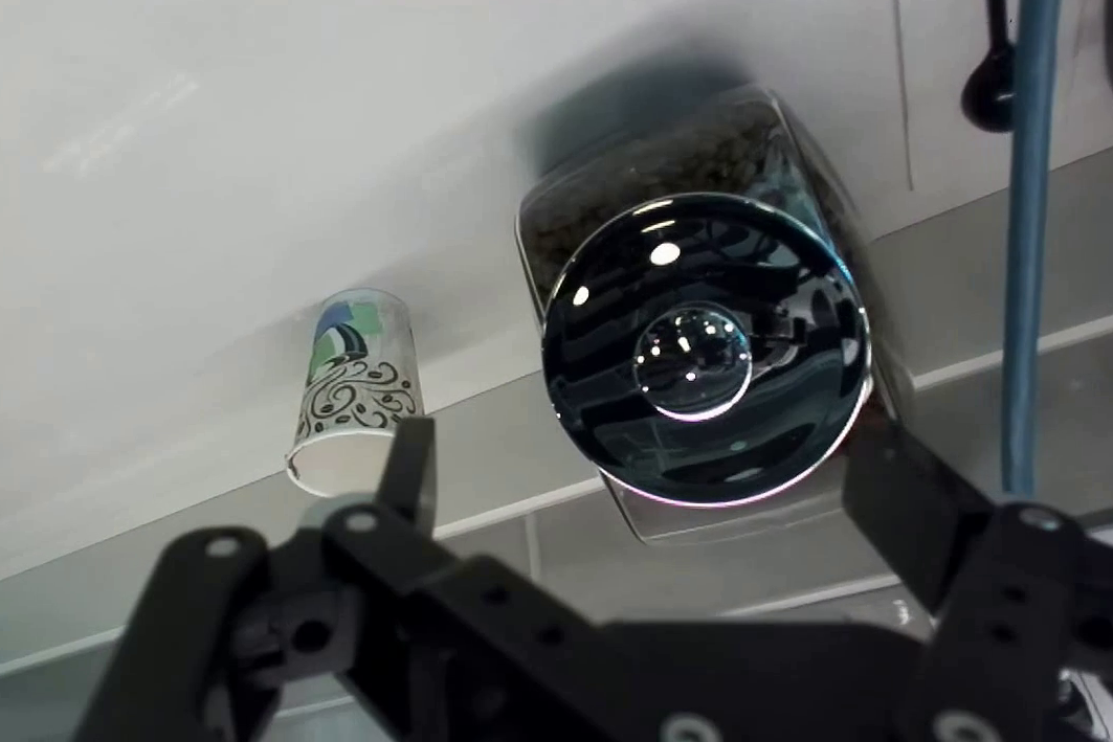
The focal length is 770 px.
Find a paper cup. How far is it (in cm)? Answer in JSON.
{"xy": [358, 386], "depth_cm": 44.2}
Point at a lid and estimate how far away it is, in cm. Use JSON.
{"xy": [704, 450], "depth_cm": 30.4}
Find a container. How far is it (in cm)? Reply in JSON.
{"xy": [657, 187], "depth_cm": 33.0}
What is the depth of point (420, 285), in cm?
49.1
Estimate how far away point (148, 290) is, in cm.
47.7
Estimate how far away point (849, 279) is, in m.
0.284
